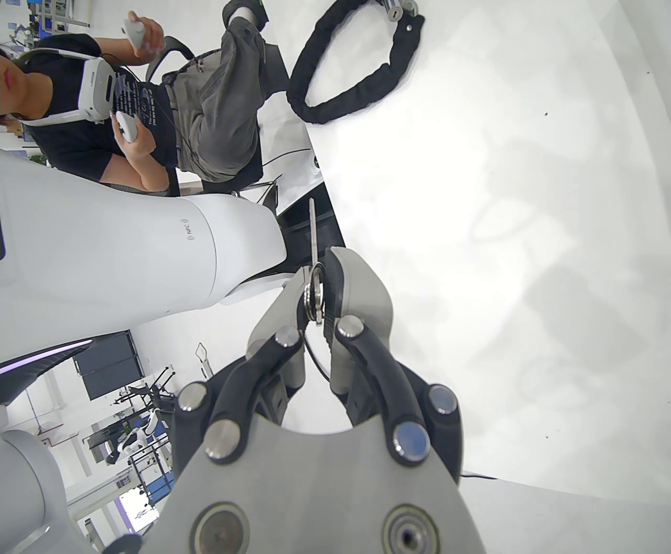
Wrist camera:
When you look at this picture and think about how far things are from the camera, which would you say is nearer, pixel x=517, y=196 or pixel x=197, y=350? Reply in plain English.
Between pixel x=517, y=196 and pixel x=197, y=350, the one that comes first in depth is pixel x=517, y=196.

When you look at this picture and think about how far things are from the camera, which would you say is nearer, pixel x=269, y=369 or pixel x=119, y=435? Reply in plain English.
Between pixel x=269, y=369 and pixel x=119, y=435, the one that comes first in depth is pixel x=269, y=369.

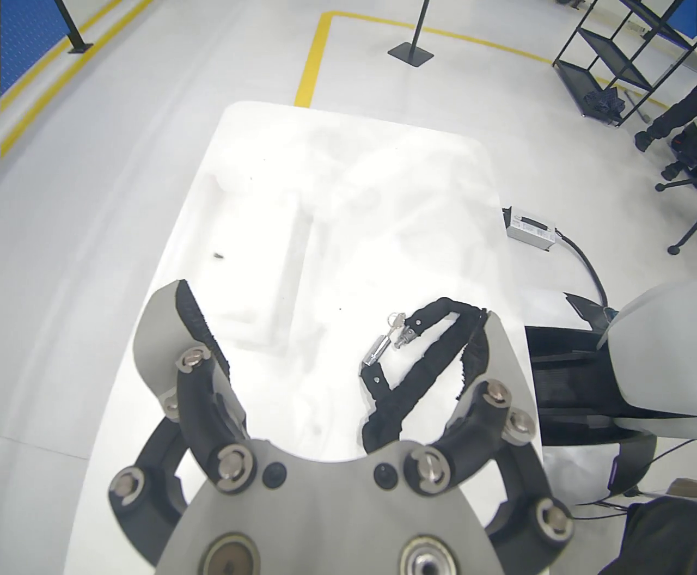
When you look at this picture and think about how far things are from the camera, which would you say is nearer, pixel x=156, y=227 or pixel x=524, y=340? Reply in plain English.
Between pixel x=156, y=227 and pixel x=524, y=340, the one that comes first in depth is pixel x=524, y=340.

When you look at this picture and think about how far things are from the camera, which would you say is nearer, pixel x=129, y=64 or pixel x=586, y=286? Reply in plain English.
Between pixel x=129, y=64 and pixel x=586, y=286, the one that comes first in depth is pixel x=586, y=286.

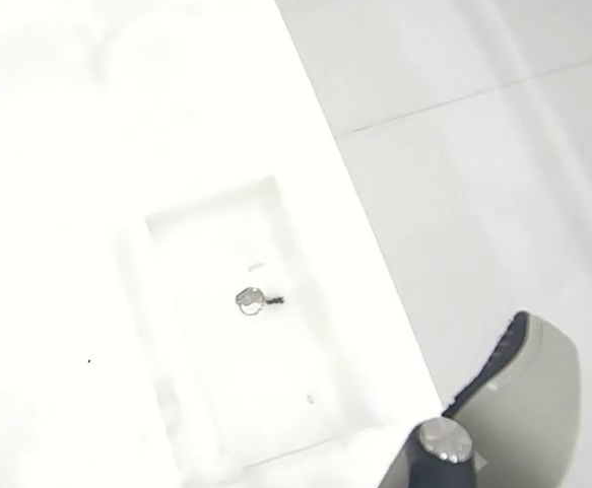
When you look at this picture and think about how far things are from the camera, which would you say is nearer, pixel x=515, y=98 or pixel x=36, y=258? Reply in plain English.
Between pixel x=515, y=98 and pixel x=36, y=258, the one that comes first in depth is pixel x=36, y=258.

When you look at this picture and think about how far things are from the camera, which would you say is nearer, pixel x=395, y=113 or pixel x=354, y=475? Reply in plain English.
Between pixel x=395, y=113 and pixel x=354, y=475, the one that comes first in depth is pixel x=354, y=475.

